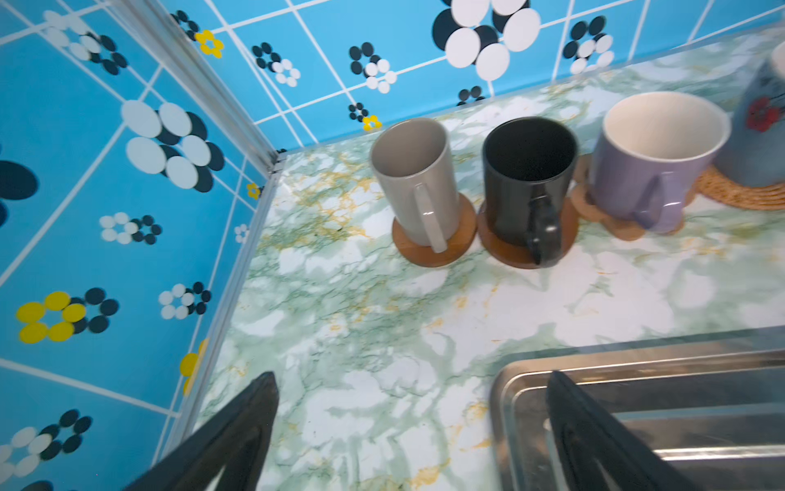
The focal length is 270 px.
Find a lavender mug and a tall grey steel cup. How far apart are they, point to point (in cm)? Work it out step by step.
Lavender mug: pixel (666, 131), depth ≈ 27.0 cm
Tall grey steel cup: pixel (410, 152), depth ≈ 30.6 cm
Gap across the image ≈ 25.2 cm
Depth gap = 30.6 − 27.0 = 3.6 cm
Straight-line distance = √(gap across the image² + depth gap²) = √(25.2² + 3.6²) = 25.5 cm
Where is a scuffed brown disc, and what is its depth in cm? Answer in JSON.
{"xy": [421, 254], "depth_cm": 33.3}
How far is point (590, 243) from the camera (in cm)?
29.8
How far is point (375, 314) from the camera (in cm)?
31.8
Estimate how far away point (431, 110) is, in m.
0.530
